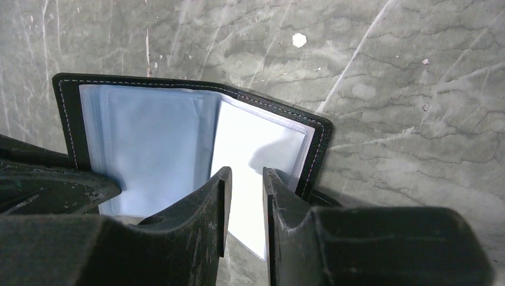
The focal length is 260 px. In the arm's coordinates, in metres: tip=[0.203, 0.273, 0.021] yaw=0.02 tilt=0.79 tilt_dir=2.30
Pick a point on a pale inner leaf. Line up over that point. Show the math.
Pale inner leaf: pixel (256, 149)
Spot straight below the gripper: (257, 167)
Gap right in the picture ≈ -0.001 m
Gap up in the picture ≈ 0.012 m
Picture right, in the arm's axes = (cos(yaw), sin(yaw)) = (cos(0.02), sin(0.02)) = (1.000, 0.020)
Picture up, in the arm's axes = (-sin(yaw), cos(yaw)) = (-0.020, 1.000)
Move = gap right × picture right + gap up × picture up = -0.001 × (1.000, 0.020) + 0.012 × (-0.020, 1.000) = (-0.001, 0.012) m
Target = tip + move = (0.203, 0.273) + (-0.001, 0.012) = (0.202, 0.285) m
Distance to move = √((-0.001)² + 0.012²) = 0.012 m
Lined up already (within 0.02 m)? 0.012 < 0.02, so yes
